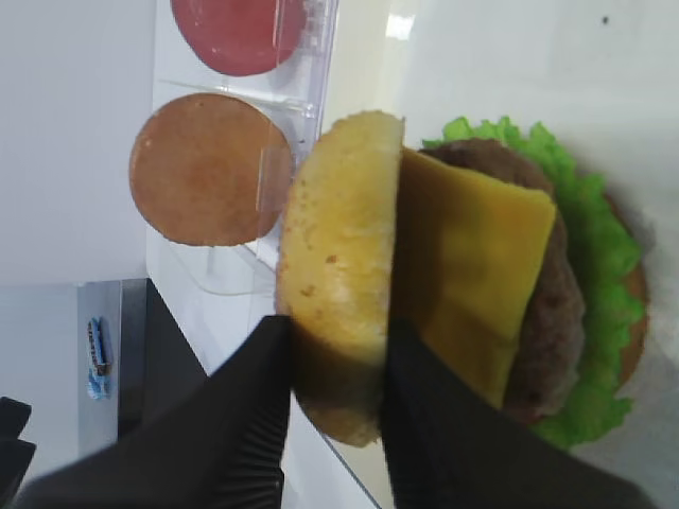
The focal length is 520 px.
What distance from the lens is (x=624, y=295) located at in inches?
5.69

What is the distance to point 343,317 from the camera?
0.10 m

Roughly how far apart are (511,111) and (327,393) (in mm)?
130

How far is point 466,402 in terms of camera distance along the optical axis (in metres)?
0.08

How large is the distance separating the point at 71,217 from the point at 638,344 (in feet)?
2.37

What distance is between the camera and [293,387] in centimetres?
11.8

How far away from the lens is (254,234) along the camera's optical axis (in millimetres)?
345

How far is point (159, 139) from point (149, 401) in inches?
25.72

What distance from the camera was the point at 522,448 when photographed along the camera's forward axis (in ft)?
0.22

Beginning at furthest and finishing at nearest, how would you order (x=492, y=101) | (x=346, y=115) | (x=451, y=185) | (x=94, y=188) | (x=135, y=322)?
(x=135, y=322) → (x=94, y=188) → (x=346, y=115) → (x=492, y=101) → (x=451, y=185)

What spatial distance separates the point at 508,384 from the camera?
12.6 cm

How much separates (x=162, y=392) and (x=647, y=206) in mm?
717

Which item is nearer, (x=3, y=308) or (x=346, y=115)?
(x=346, y=115)

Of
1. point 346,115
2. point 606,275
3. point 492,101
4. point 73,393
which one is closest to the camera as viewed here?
point 606,275

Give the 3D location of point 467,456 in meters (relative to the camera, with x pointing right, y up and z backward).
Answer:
(0.015, -0.027, -0.065)

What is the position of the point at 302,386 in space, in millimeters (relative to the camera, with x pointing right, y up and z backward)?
(-9, -32, -114)

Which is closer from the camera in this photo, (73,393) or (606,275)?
(606,275)

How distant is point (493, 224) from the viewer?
111 millimetres

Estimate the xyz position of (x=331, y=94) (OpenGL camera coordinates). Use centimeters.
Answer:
(-0.5, 7.2, -25.9)

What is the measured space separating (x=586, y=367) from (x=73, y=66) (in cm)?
70.6

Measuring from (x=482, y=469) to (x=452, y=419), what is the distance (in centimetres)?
1.5

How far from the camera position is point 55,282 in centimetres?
72.2

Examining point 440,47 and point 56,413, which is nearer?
point 440,47
